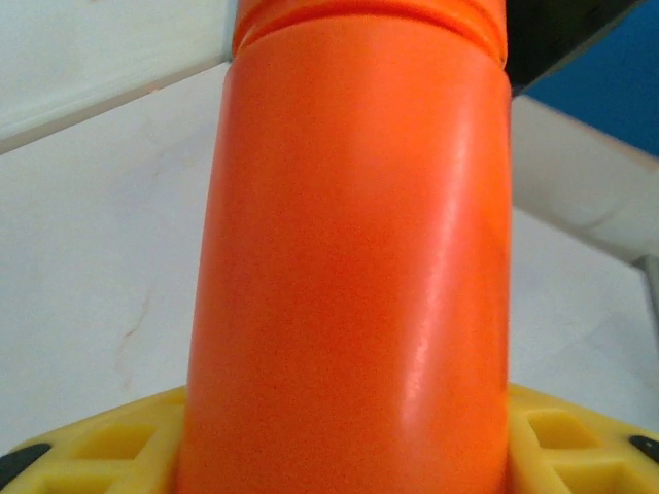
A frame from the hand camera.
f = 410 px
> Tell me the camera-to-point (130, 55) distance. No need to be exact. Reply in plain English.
I'd estimate 0.49 m.
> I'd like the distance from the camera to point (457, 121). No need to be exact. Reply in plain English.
Somewhere near 0.06 m.
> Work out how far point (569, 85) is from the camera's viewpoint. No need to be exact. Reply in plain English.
Close to 0.52 m.
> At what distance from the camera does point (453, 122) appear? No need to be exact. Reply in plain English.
Point (453, 122) sits about 0.06 m away.
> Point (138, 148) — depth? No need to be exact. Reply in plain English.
I'd say 0.45 m.
